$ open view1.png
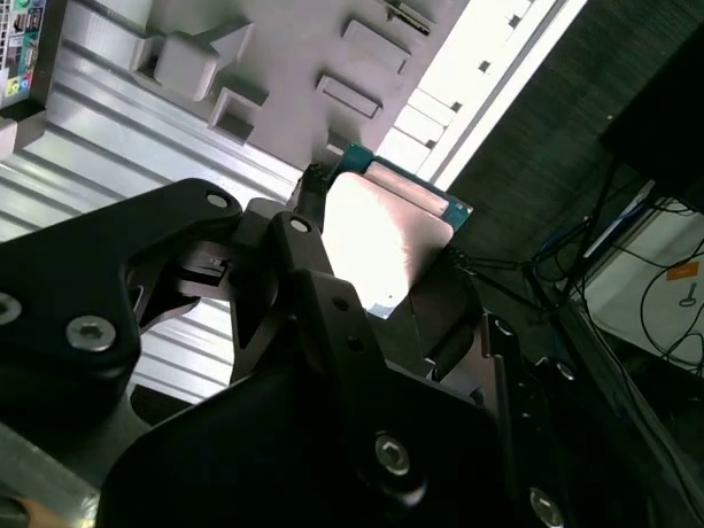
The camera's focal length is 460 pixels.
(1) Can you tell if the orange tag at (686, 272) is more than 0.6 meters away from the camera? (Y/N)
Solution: Y
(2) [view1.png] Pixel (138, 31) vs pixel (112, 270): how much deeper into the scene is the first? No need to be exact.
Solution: 0.3 meters, approximately.
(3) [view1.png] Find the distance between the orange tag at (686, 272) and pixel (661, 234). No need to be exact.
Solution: Straight line: 0.2 meters.
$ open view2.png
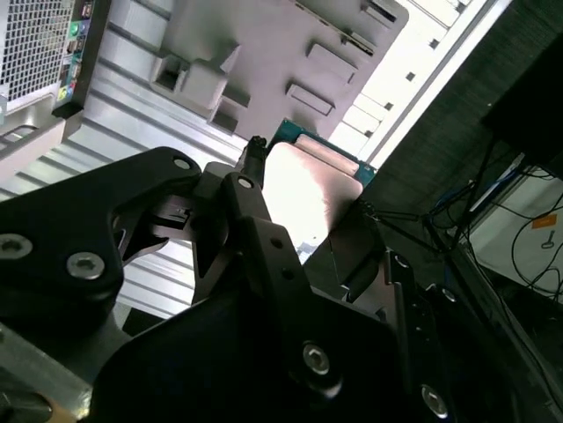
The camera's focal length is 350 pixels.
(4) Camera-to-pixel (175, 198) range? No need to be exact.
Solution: Somewhere near 0.1 meters.
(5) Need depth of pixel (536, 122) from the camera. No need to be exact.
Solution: Its depth is about 1.1 meters.
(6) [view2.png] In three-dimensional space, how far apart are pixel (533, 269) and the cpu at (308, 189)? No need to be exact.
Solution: About 1.7 meters apart.
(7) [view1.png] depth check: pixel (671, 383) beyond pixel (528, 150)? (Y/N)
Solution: Y
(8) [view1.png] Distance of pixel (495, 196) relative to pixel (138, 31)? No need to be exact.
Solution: About 1.2 meters.
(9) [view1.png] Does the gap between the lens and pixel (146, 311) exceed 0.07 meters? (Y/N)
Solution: Y
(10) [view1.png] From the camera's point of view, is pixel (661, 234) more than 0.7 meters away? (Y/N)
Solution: Y
